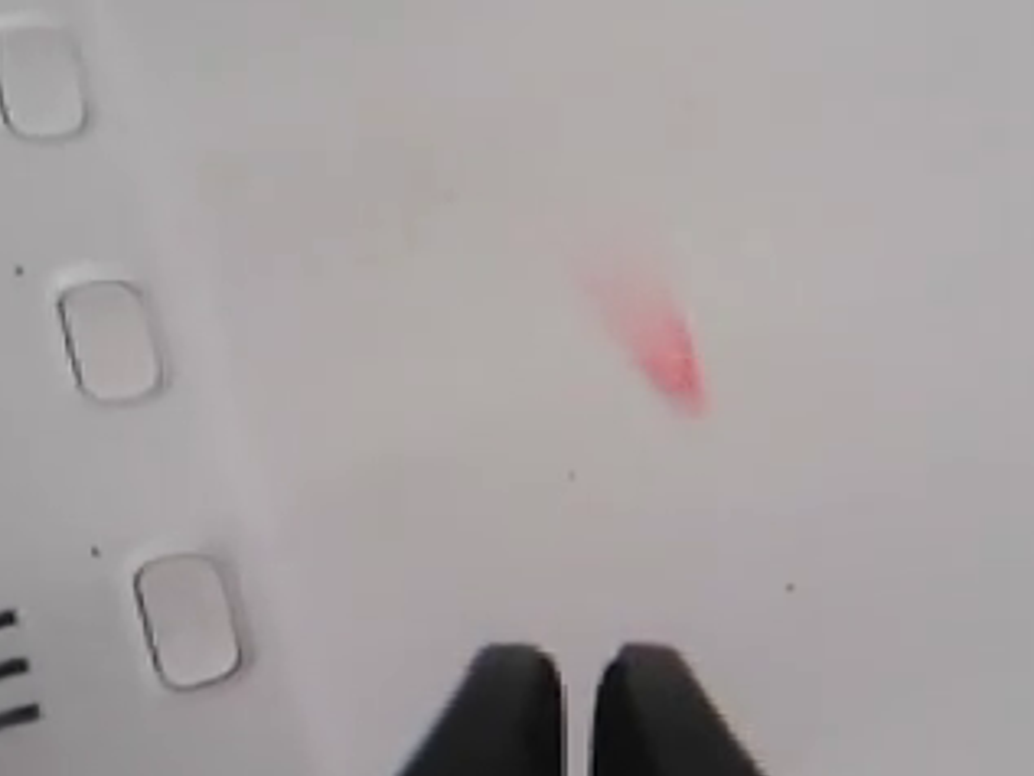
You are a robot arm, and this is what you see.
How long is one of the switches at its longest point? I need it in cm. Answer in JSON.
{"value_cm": 1.8}
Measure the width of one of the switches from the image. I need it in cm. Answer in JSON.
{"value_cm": 1.3}
